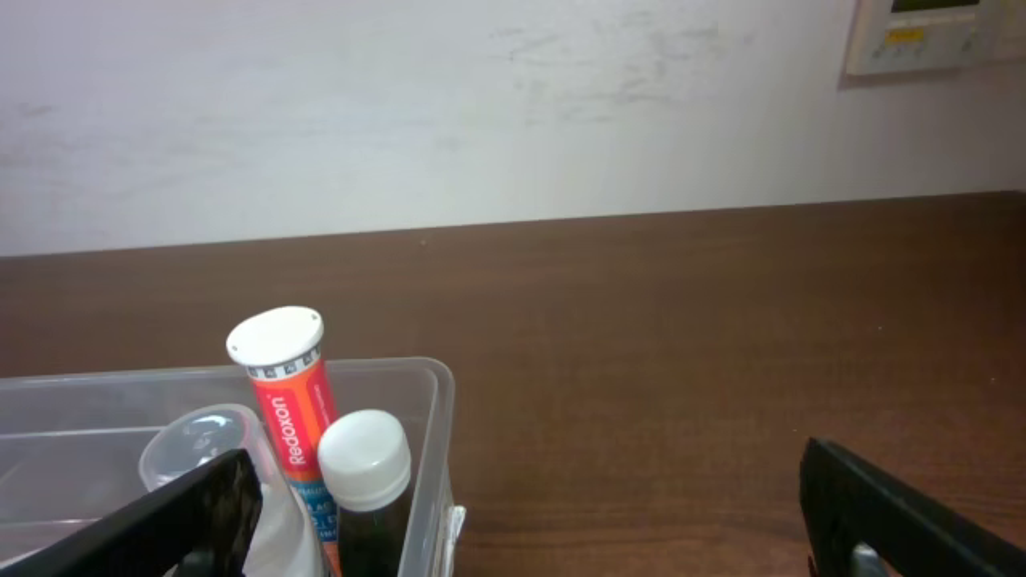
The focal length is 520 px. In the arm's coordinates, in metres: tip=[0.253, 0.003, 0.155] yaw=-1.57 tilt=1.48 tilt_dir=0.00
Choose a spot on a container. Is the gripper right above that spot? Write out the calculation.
Container: pixel (80, 419)
Going straight down, the gripper lands: below the picture
Error right in the picture ≈ -0.222 m
Error up in the picture ≈ 0.124 m
Picture right, in the arm's axes = (cos(yaw), sin(yaw)) = (cos(-1.57), sin(-1.57)) = (0.001, -1.000)
Picture up, in the arm's axes = (-sin(yaw), cos(yaw)) = (1.000, 0.001)
Move = error right × picture right + error up × picture up = -0.222 × (0.001, -1.000) + 0.124 × (1.000, 0.001) = (0.124, 0.222) m
Target = tip + move = (0.253, 0.003) + (0.124, 0.222) = (0.377, 0.225) m
Length of the move = √(0.124² + 0.222²) = 0.254 m
Lined up (within 0.02 m)? 0.254 ≥ 0.02, so no
